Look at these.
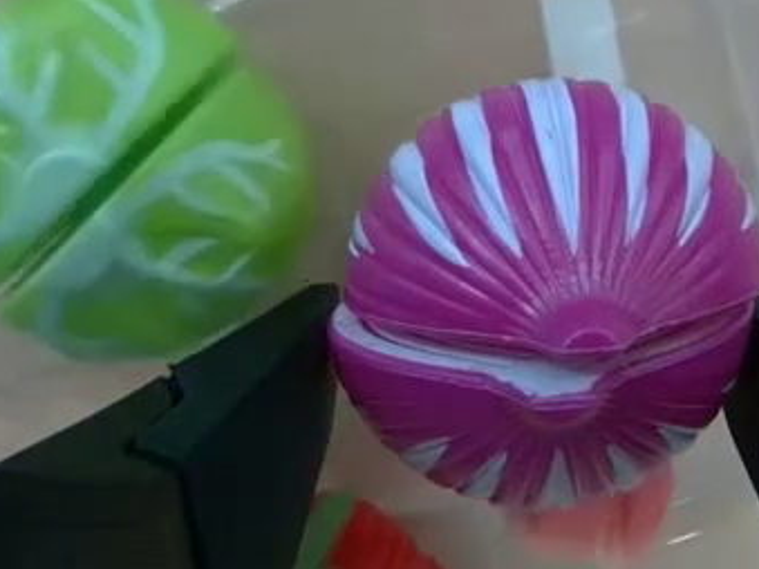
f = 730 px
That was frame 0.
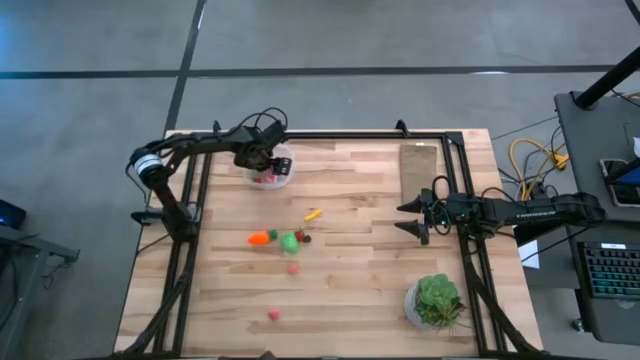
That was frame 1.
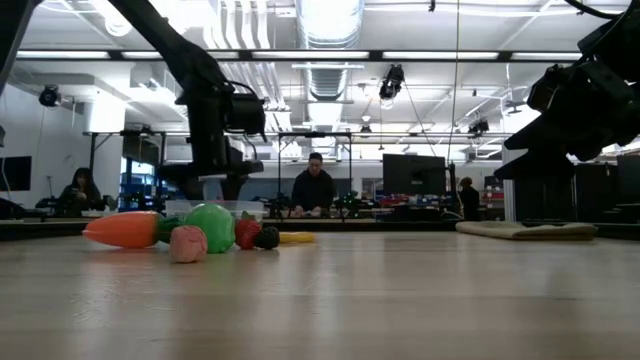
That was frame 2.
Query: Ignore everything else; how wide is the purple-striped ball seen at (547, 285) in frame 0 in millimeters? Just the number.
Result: 48
